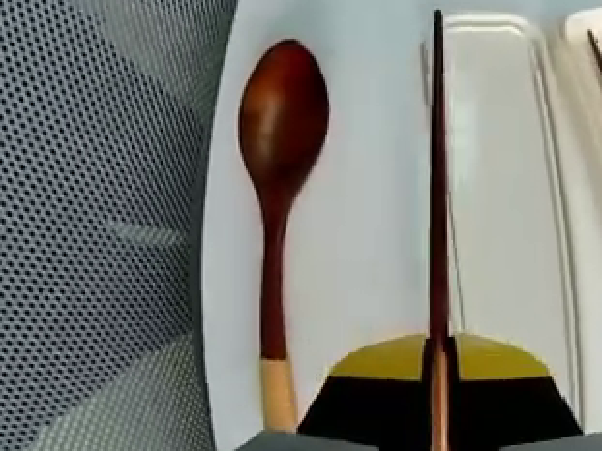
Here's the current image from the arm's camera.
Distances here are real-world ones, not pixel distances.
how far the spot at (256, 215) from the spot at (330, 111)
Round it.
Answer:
6 centimetres
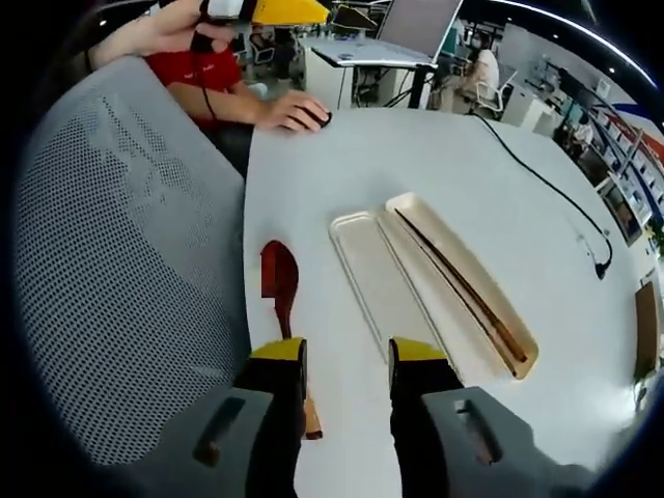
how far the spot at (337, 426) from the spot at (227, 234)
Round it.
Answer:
23 centimetres
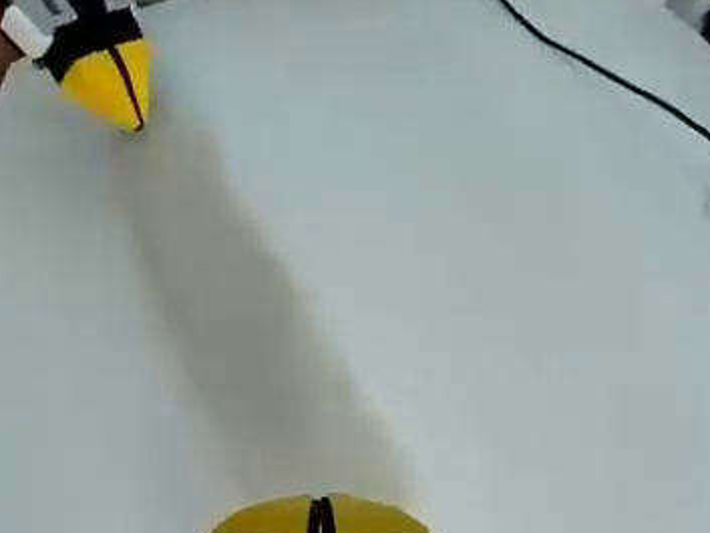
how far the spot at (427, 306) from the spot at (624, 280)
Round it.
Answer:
13 centimetres
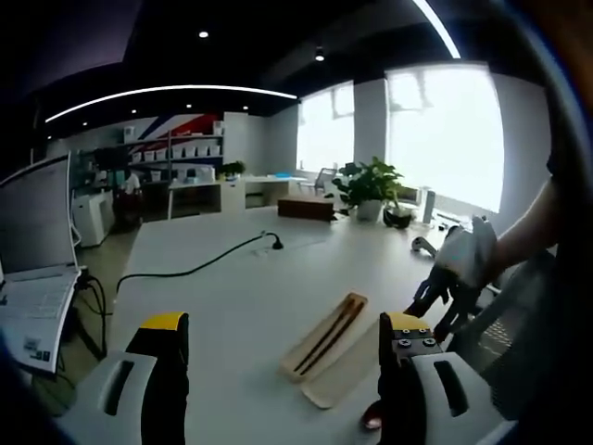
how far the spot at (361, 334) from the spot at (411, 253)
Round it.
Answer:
49 centimetres
